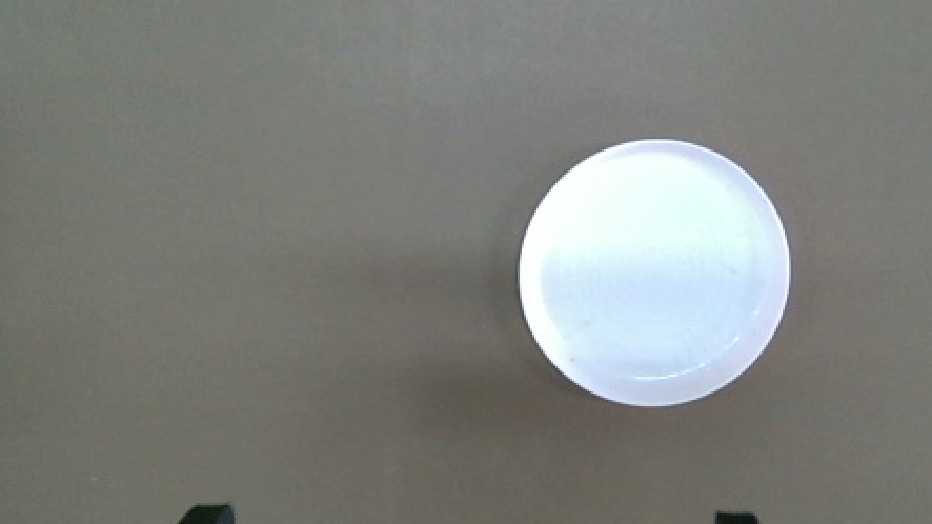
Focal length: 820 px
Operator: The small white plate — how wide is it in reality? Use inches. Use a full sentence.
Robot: The width across the small white plate works out to 7.2 inches.
